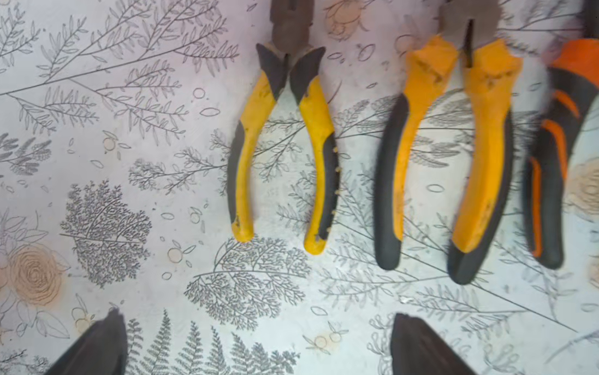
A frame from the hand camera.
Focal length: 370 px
### Find the depth of the spot at [465, 128]. A rough figure will do. Write numbers in words.
Twenty centimetres.

### How far back from the lens is the spot at [419, 85]? A rough figure will do. Write numbers in words.
Seventeen centimetres.

### Less than 10 centimetres from the camera: is that where the spot at [368, 51] is?
No.

### depth of the spot at [232, 158]
A rough figure will do. Write numbers in words.
Nineteen centimetres.

### Report the depth value at the spot at [325, 154]. A rough figure will do. Write numbers in words.
Eighteen centimetres.

### What's the depth to the spot at [311, 154]? A rough figure will do. Write numbers in words.
Twenty centimetres.

### Estimate depth: the spot at [575, 251]. A rough figure will do. Write numbers in words.
Twenty-one centimetres.

### Please estimate how far the spot at [325, 154] lies from the spot at [232, 158]. A rough figure will do. Write numbers in words.
Five centimetres.

